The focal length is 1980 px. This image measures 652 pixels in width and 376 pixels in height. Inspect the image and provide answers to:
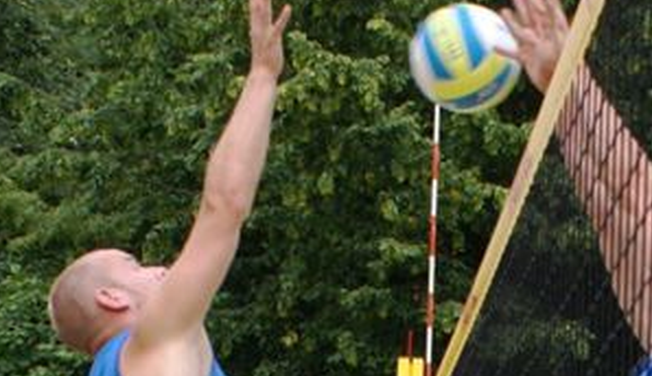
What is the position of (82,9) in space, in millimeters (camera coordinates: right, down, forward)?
(-2228, -1631, 18315)

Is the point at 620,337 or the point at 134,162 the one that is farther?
the point at 134,162

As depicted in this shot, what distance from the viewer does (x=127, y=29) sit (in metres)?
17.8

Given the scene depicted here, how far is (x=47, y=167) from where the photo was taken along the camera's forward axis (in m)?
17.2

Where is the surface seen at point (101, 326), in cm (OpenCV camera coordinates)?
(-45, 28, 398)

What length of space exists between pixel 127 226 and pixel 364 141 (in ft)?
8.91

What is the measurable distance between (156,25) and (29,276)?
3068 mm

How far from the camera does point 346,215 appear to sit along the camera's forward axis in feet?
52.2

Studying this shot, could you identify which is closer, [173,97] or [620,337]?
[620,337]

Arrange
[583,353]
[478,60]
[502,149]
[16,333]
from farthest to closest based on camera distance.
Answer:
[16,333] → [502,149] → [478,60] → [583,353]

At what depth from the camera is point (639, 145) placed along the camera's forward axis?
4.06 m

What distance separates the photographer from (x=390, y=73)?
15.3 meters

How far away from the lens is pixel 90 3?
59.5ft

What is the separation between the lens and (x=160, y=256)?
16.2 metres

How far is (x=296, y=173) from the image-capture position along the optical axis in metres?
15.6

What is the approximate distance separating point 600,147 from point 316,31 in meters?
12.0

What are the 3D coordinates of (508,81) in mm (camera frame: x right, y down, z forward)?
(545, -317, 5898)

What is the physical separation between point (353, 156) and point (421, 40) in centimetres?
913

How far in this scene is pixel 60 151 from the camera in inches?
684

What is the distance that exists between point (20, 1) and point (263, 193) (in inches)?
284

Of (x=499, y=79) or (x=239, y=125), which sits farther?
(x=499, y=79)

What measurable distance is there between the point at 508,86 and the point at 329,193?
365 inches

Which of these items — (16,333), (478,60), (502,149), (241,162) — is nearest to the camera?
(241,162)
